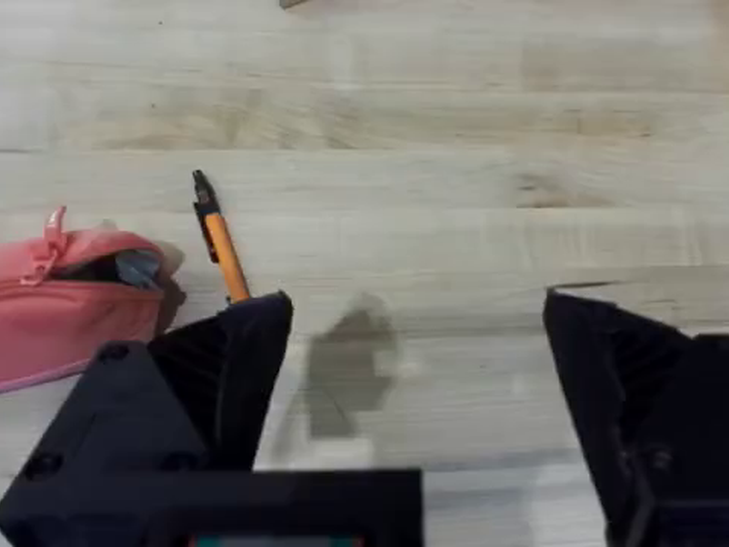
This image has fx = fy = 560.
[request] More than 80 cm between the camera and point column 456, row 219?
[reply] No
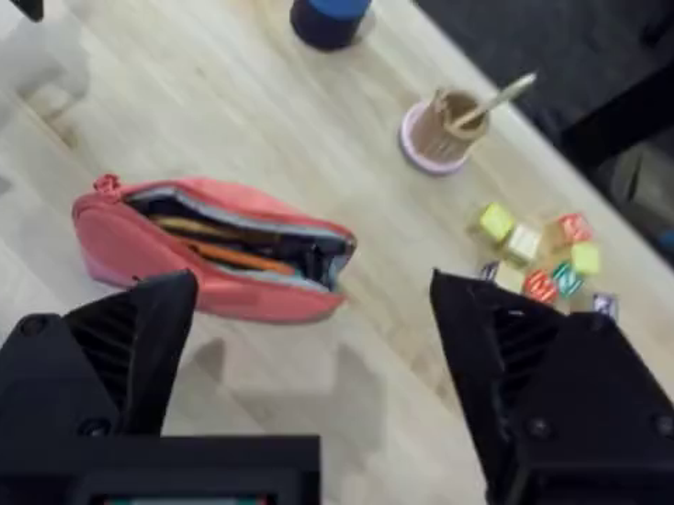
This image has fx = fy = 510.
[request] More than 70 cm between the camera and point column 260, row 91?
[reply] No
